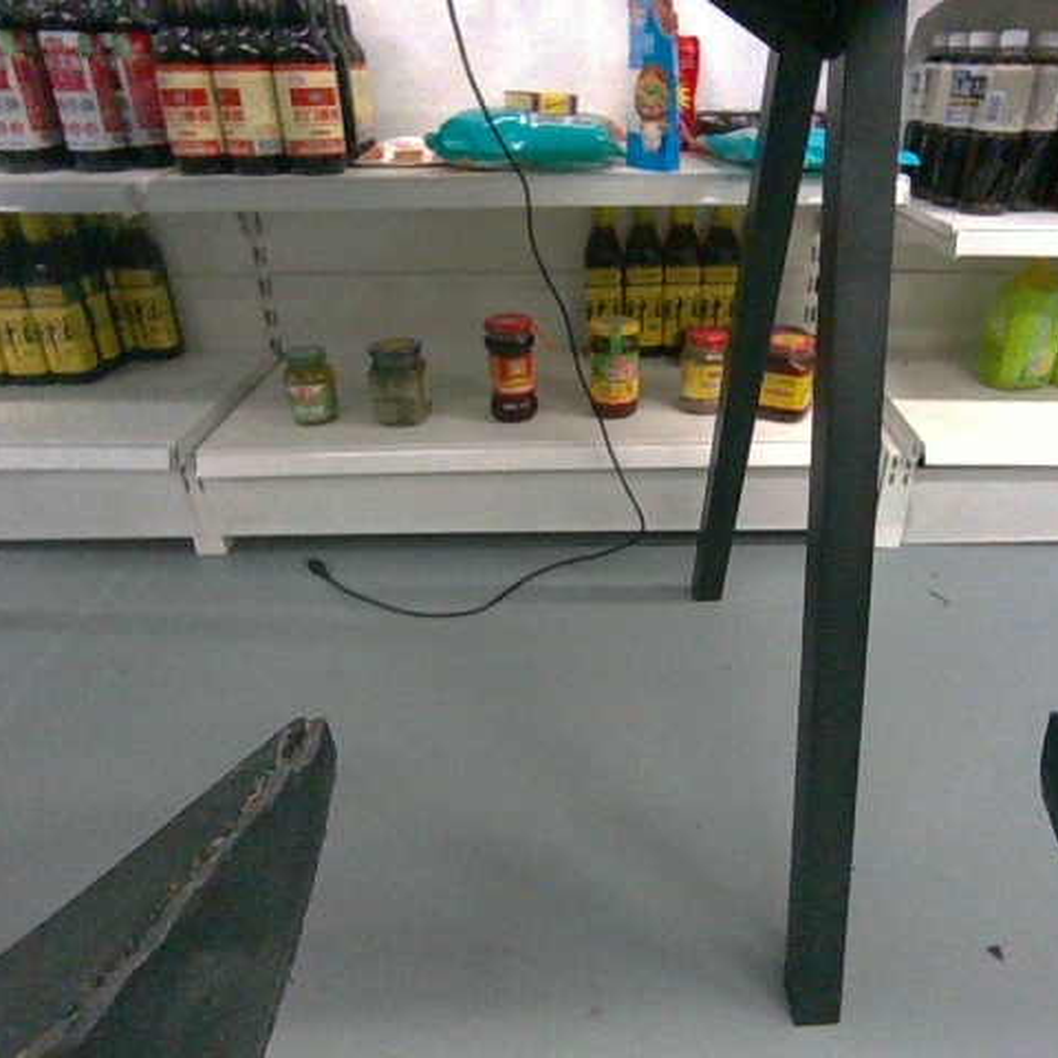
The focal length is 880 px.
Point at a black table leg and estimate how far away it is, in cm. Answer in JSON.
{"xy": [862, 111], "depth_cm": 47.6}
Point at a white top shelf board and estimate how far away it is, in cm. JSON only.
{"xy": [955, 232], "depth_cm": 108.4}
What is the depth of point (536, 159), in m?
1.037
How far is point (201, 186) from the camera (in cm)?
102.2
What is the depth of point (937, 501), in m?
1.236
